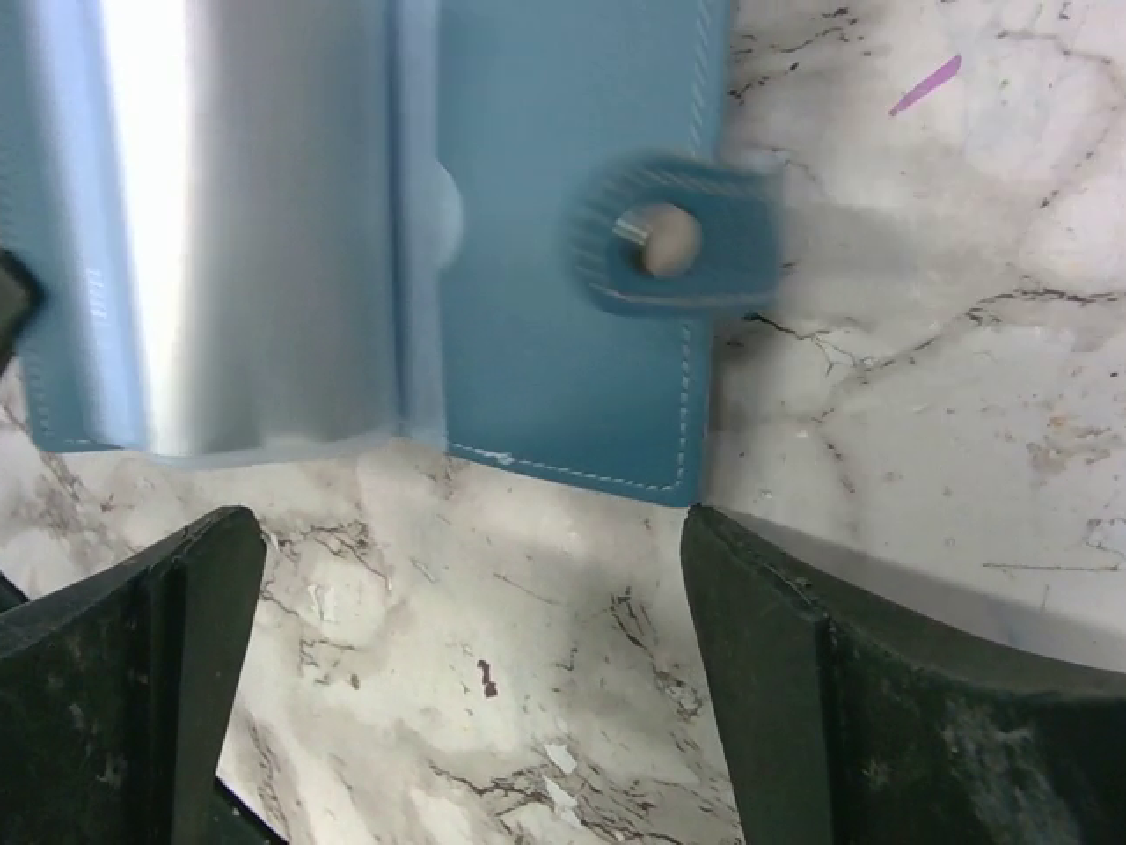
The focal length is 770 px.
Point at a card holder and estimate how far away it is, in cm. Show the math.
Position in the image: (338, 198)
Endpoints: (16, 252), (776, 252)
Size in pixels = 776 - 16 = 760 px
Actual size: about 14.8 cm
Depth = focal length * actual size / size in pixels = 770 * 14.8 / 760 = 15.0 cm
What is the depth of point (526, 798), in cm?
18.5
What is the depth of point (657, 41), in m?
0.120
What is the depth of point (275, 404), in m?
0.153
